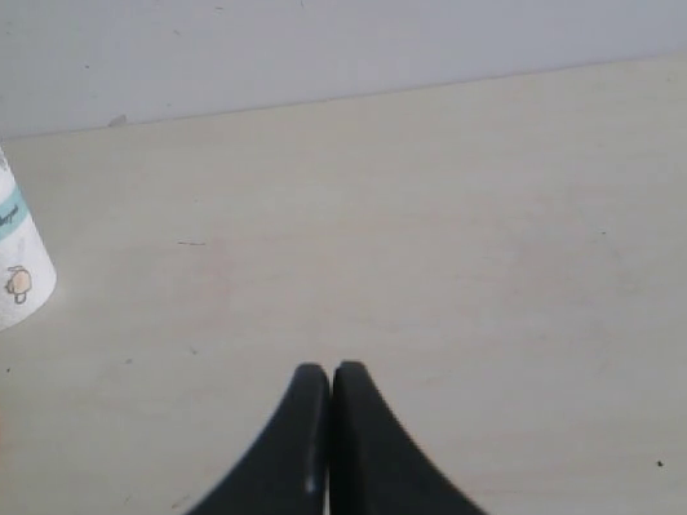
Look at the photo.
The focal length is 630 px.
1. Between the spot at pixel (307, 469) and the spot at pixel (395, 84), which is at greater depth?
It's the spot at pixel (395, 84).
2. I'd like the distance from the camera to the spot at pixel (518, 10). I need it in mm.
The camera is 623 mm from the spot at pixel (518, 10).
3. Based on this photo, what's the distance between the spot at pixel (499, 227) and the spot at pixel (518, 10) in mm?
Just about 287 mm.
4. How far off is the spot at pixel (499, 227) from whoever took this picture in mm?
About 449 mm from the camera.
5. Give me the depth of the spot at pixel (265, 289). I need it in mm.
421 mm from the camera.
